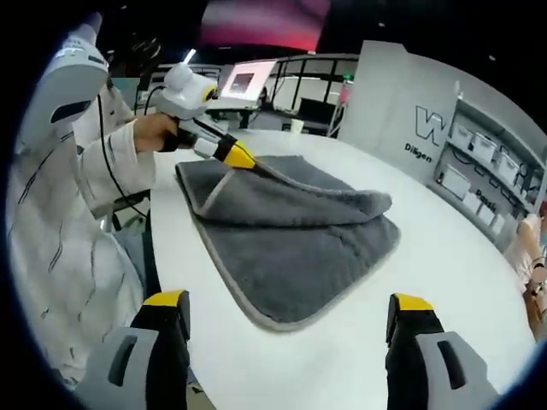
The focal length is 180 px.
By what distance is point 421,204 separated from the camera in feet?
1.72

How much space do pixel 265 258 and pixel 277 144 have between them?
0.57 m

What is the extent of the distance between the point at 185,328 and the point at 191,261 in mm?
115

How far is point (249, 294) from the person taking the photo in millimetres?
152

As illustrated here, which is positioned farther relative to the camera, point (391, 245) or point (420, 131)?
point (420, 131)

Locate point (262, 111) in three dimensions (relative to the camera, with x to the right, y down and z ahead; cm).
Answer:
(-33.2, -156.2, 248.7)

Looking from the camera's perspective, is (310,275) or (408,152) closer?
(310,275)

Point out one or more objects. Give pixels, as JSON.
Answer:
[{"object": "round white table", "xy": [444, 282]}]

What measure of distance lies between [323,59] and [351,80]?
3.408 ft

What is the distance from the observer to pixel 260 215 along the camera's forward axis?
0.775 ft

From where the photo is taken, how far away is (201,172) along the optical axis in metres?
0.32

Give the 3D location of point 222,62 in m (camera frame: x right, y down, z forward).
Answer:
(-2.043, -4.960, 4.209)

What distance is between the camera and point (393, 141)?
2222mm

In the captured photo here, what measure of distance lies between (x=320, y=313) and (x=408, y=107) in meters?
2.97

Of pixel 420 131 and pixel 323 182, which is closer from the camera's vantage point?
pixel 323 182

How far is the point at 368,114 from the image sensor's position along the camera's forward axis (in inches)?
90.73

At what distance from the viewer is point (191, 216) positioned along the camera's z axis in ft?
0.77

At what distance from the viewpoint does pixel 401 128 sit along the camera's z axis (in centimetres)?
206.7
